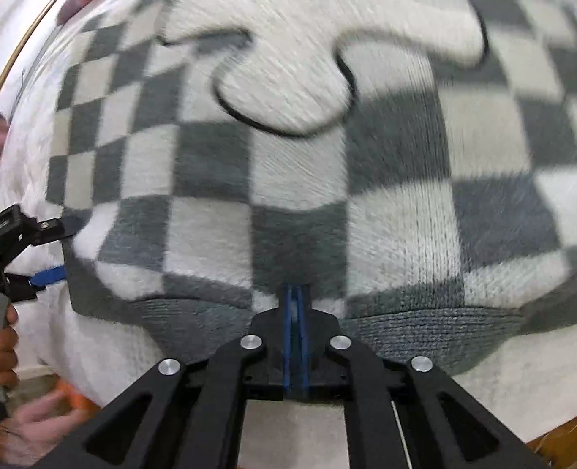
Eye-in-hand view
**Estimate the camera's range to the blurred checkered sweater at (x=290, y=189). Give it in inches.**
5.1

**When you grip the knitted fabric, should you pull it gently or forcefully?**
Gently

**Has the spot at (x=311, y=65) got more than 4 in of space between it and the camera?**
yes

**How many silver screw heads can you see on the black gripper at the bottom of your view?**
Four

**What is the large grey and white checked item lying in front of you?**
A knitted garment

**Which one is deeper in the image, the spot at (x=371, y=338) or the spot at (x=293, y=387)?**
spot at (x=371, y=338)

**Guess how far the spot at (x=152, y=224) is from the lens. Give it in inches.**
5.9

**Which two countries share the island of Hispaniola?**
Haiti and the Dominican Republic share the island of Hispaniola.

